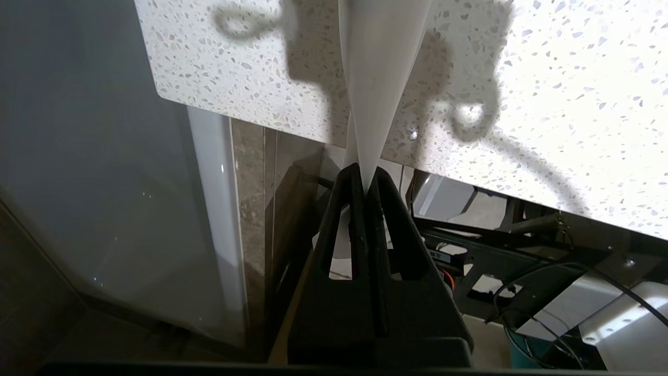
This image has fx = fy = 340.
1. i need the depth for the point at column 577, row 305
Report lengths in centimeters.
About 39.1 cm
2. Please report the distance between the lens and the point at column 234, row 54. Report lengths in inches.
About 8.7 in
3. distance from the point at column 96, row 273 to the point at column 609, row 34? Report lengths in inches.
About 59.8 in
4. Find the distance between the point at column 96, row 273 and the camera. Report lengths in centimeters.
About 123.7 cm
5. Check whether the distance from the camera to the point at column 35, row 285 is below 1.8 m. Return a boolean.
True
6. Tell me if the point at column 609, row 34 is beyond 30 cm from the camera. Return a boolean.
False
